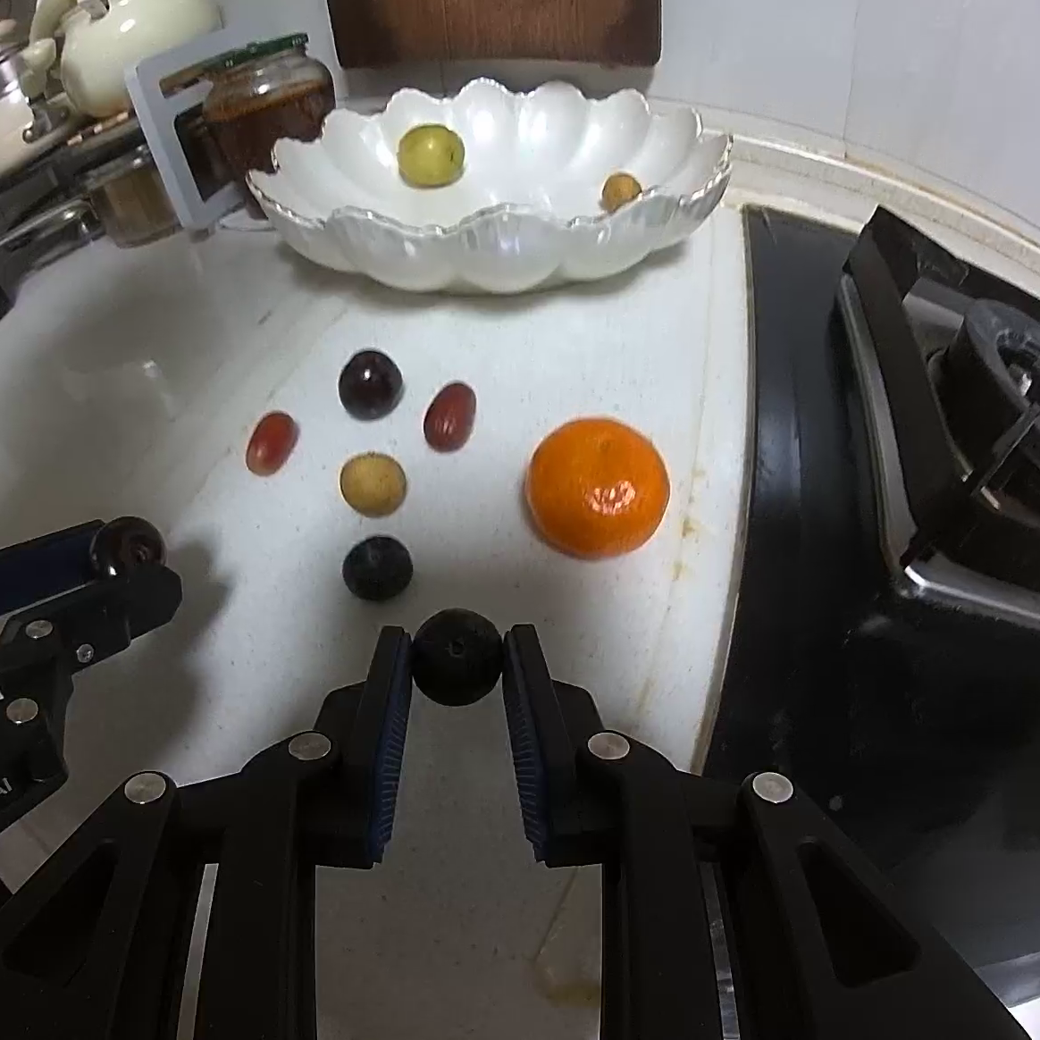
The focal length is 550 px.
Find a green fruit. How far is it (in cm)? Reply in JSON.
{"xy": [431, 156], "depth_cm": 32.7}
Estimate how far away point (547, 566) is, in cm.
17.5
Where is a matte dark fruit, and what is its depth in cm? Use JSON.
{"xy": [457, 658], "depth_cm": 11.5}
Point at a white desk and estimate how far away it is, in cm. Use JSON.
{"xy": [3, 379], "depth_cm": 32.5}
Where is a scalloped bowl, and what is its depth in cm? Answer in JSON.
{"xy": [494, 253], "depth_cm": 20.8}
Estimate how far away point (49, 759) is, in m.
0.07
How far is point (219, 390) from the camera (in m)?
0.26
